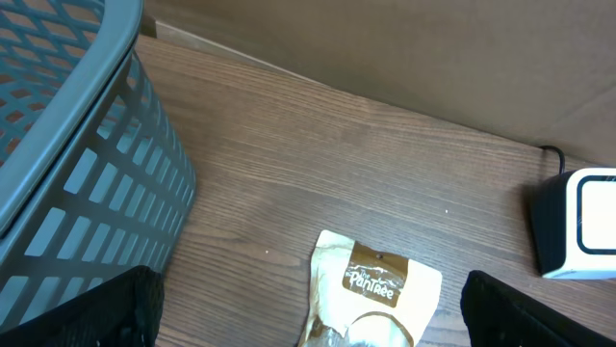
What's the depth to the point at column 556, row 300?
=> 37.7 cm
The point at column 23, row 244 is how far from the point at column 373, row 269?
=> 31.2 cm
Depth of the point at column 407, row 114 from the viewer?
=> 46.8 cm
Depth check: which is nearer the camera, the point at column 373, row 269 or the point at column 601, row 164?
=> the point at column 373, row 269
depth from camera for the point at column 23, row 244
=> 14.3 cm
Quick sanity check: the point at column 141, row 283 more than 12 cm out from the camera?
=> nope
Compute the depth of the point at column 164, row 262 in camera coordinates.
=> 34.4 cm
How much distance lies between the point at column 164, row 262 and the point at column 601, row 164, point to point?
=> 58.5 cm
